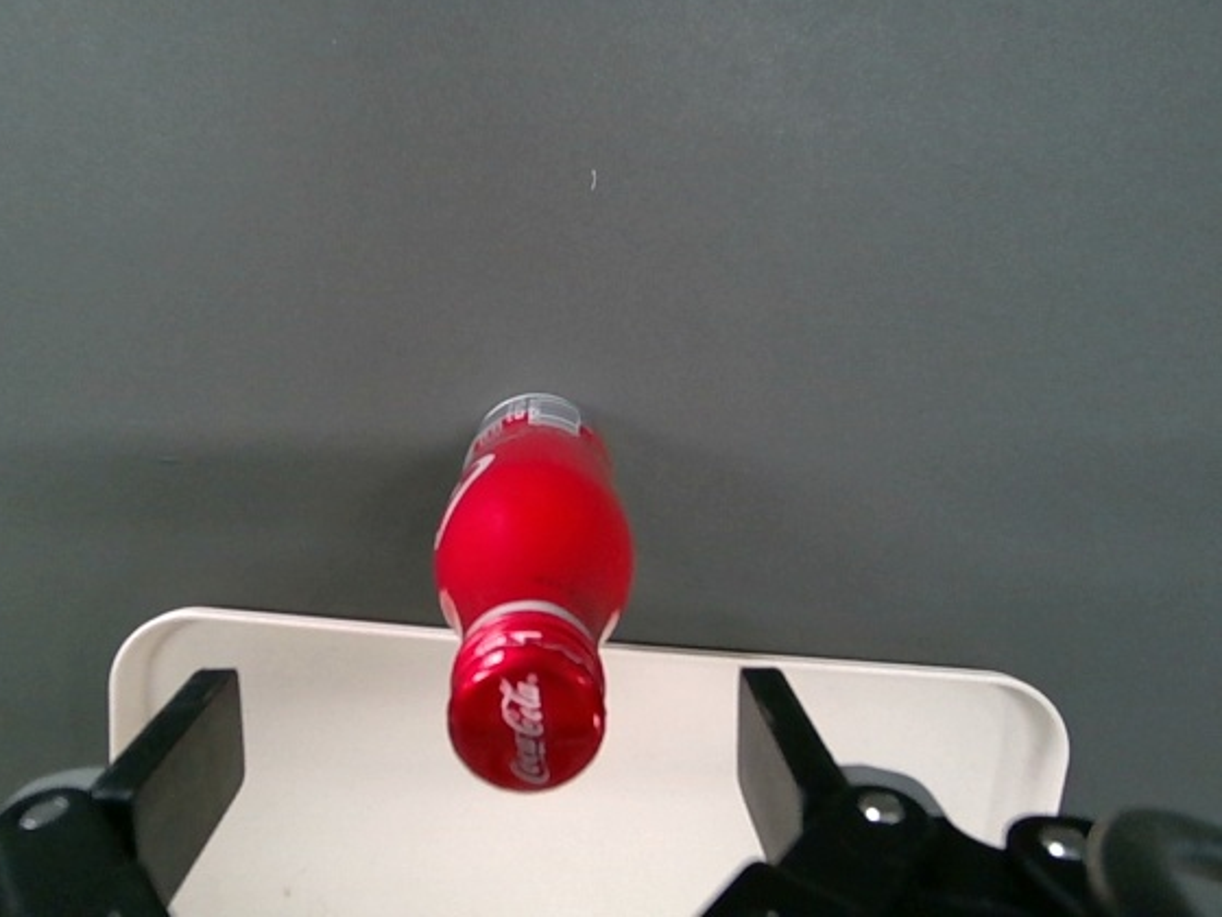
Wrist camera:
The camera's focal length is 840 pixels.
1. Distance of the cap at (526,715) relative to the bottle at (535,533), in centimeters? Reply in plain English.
The direct distance between the bottle at (535,533) and the cap at (526,715) works out to 5.1 cm.
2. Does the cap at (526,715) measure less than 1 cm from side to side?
nope
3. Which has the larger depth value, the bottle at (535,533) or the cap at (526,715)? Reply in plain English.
Ranking the bottle at (535,533) and the cap at (526,715) by depth, the farther comes out as the bottle.
